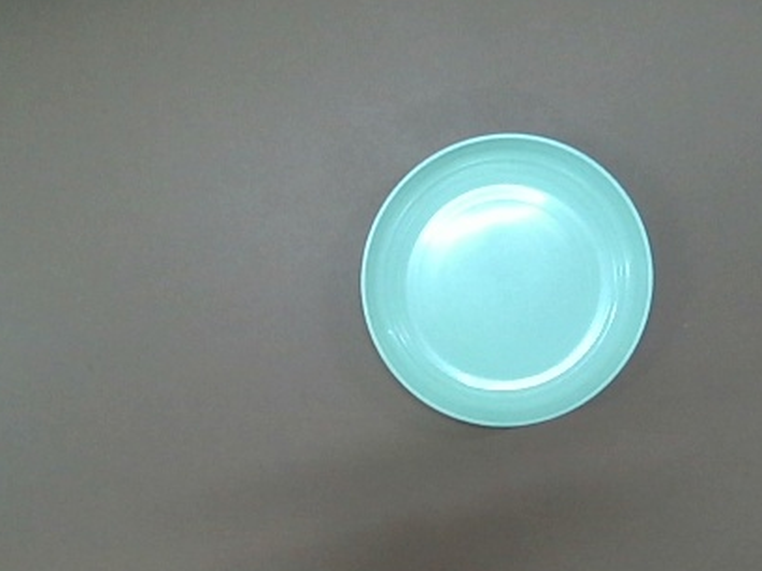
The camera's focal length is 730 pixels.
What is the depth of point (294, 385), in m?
0.53
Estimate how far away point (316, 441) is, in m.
0.53
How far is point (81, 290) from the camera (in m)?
0.52
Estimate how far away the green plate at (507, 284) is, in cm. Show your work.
Real size ≈ 19.6 cm
Opposite edges: (367, 315), (648, 244)
Size in pixels = √((648 - 367)² + (315 - 244)²) = 290 px
Distance = focal length × real size / size in pixels = 730 × 19.6 / 290 = 49.3 cm
